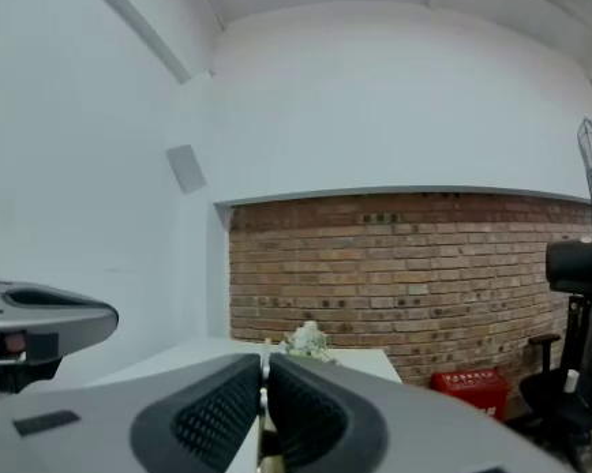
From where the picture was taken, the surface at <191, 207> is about 37.2 inches away.
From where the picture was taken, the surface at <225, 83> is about 43.7 inches away.
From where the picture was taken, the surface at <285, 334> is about 38.8 inches away.
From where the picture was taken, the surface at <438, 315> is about 35.7 inches away.
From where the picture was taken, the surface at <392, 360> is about 35.3 inches away.
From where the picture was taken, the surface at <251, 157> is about 39.2 inches away.
